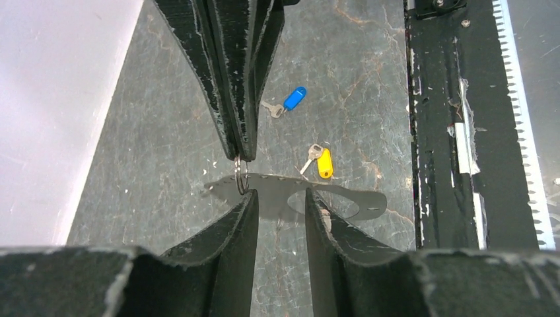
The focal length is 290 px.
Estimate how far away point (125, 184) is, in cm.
60.2
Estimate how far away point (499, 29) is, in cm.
39.2
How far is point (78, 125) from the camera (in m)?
0.686
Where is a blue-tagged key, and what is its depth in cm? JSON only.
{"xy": [294, 99], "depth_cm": 48.9}
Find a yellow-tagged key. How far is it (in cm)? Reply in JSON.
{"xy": [323, 161], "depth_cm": 43.1}
